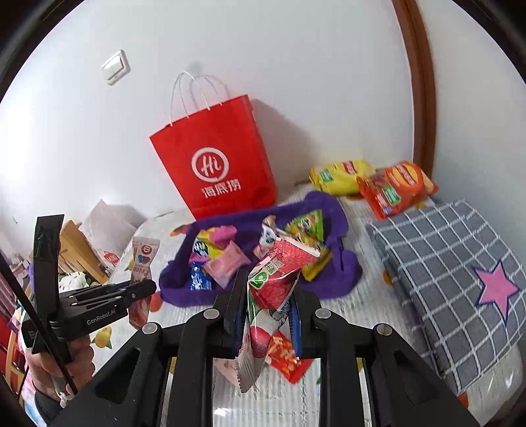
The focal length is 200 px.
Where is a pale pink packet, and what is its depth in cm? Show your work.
Location: (222, 267)
Edge pixels: (213, 278), (241, 250)
Span in the image = √((241 - 213)² + (278 - 250)²) = 40 px
True span ≈ 7.2 cm
Depth = focal length × true span / span in the image = 200 × 7.2 / 40 = 36.0 cm
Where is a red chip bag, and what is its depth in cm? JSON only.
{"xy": [400, 186], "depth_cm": 35.8}
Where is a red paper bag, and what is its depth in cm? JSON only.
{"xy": [212, 153], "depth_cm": 40.0}
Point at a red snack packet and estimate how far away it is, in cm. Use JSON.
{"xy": [282, 358], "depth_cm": 21.0}
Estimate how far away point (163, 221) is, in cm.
61.0
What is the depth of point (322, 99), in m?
0.421
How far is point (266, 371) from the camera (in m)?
0.215
